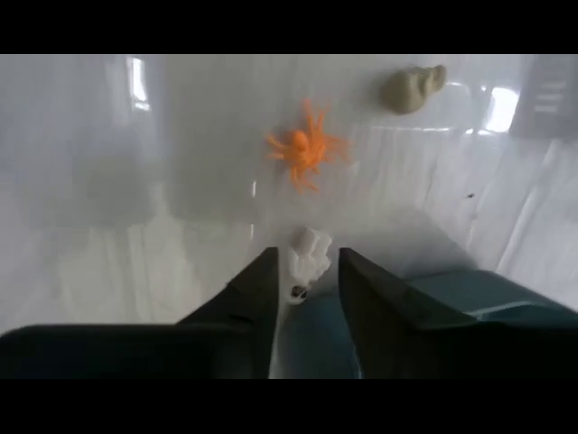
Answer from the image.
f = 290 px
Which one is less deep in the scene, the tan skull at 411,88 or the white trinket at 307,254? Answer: That's the tan skull.
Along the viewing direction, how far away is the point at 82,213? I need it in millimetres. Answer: 104 millimetres from the camera.
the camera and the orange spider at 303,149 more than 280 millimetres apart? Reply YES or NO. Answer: NO
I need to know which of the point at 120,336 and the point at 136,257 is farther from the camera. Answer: Farther: the point at 136,257
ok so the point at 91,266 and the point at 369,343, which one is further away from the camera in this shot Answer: That's the point at 91,266.
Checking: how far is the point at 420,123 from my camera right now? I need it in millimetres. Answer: Roughly 126 millimetres.
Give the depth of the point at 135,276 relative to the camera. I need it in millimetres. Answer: I'd say 119 millimetres.
